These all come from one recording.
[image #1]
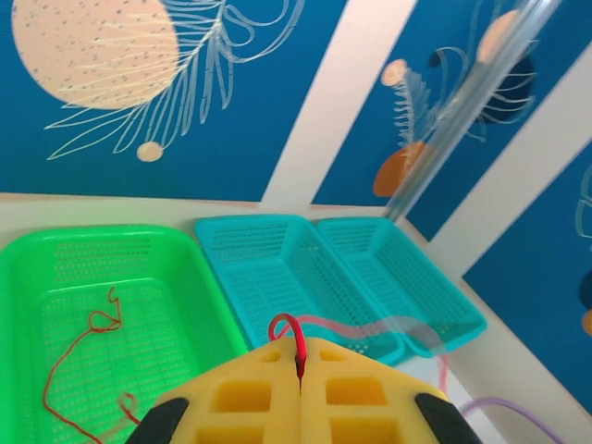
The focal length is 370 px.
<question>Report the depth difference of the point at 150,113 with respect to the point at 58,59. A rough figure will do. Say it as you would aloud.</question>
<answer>nine centimetres</answer>
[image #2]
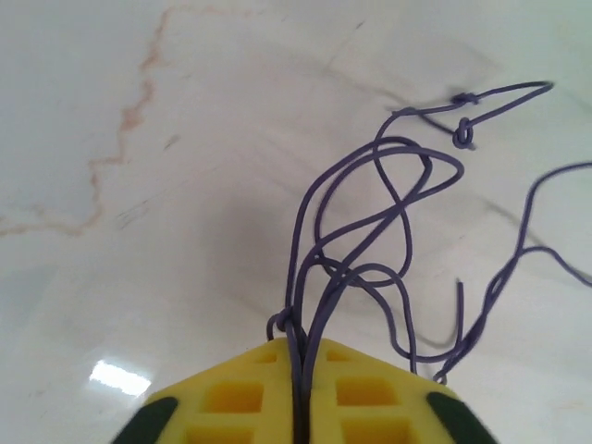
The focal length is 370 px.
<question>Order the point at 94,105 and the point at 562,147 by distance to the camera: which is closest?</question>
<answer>the point at 94,105</answer>
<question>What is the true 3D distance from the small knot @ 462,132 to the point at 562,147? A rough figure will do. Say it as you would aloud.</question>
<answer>five centimetres</answer>
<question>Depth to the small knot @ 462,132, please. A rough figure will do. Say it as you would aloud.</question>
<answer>fifteen centimetres</answer>
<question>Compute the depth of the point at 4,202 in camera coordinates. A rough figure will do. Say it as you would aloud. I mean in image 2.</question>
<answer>twelve centimetres</answer>
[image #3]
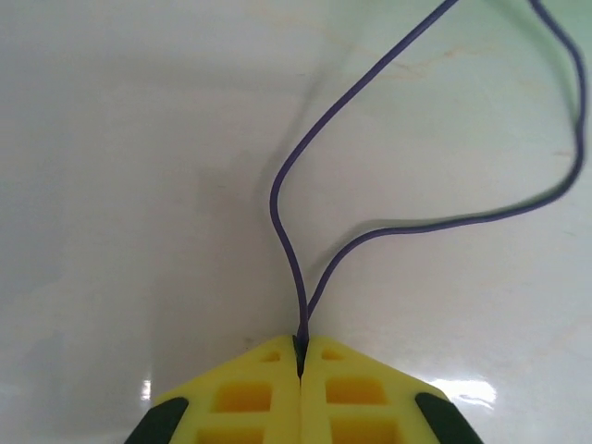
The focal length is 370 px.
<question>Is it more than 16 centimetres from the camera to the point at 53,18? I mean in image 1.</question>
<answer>yes</answer>
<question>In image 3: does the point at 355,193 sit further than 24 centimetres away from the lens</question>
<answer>no</answer>
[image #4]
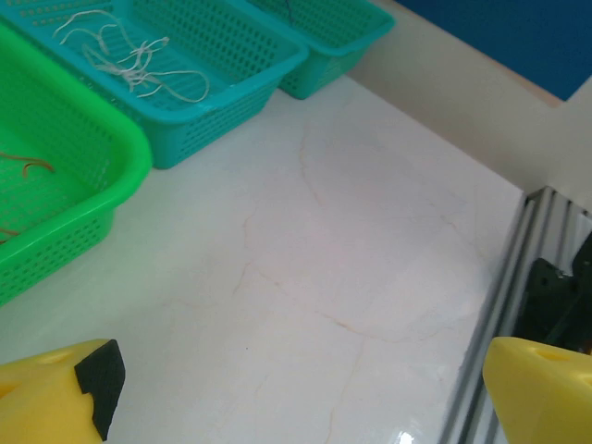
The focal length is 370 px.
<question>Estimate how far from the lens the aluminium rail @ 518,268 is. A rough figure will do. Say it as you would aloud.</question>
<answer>forty-eight centimetres</answer>
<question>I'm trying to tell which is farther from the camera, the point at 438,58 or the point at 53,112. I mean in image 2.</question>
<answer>the point at 438,58</answer>
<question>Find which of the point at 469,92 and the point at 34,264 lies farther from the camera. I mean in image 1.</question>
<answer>the point at 469,92</answer>
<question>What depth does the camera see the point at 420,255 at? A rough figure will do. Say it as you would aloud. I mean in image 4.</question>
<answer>forty-four centimetres</answer>
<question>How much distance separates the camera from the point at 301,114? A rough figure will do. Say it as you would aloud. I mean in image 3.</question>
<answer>nine centimetres</answer>
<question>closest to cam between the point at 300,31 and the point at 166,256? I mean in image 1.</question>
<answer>the point at 300,31</answer>
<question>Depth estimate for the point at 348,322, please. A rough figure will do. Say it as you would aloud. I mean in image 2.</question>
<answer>fourteen centimetres</answer>
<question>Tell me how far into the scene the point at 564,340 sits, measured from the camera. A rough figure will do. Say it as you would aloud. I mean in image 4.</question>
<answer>thirty-nine centimetres</answer>
